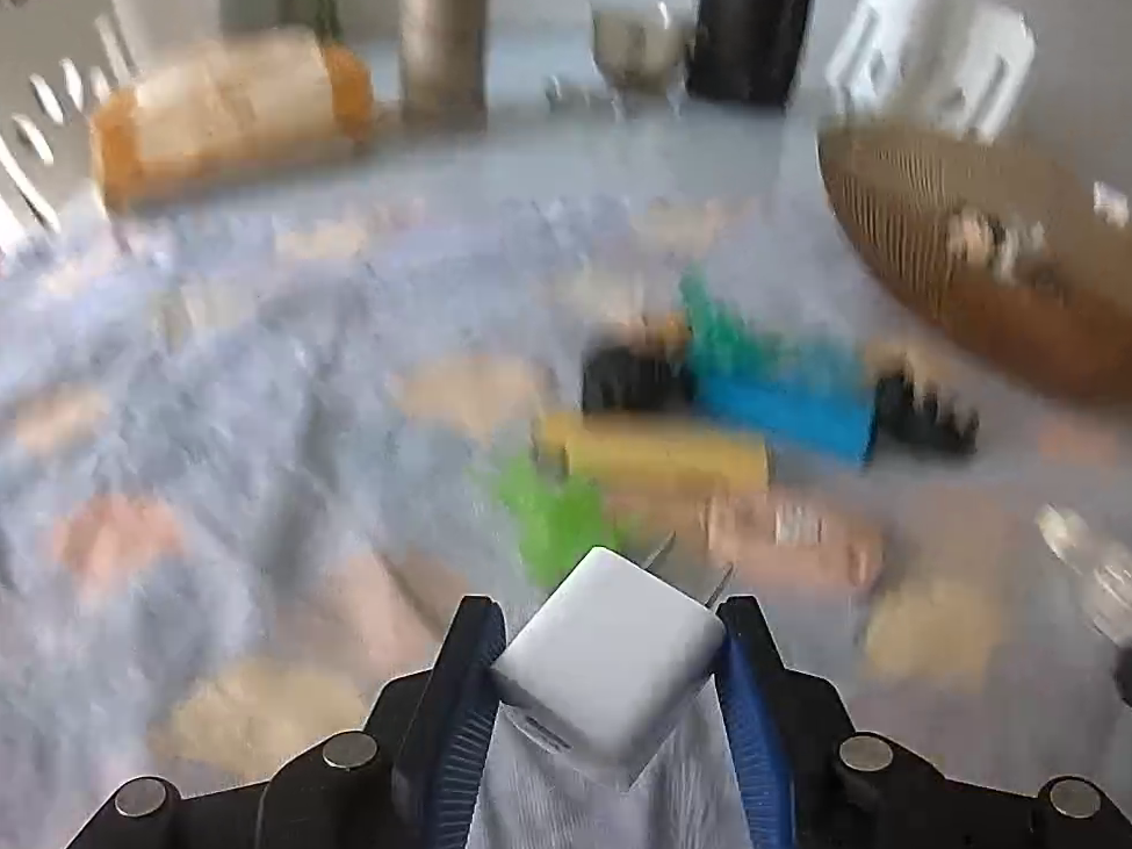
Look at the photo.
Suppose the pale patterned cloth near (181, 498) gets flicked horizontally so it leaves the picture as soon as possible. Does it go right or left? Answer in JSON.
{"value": "left"}

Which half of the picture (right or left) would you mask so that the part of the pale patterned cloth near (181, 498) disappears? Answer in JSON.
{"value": "left"}

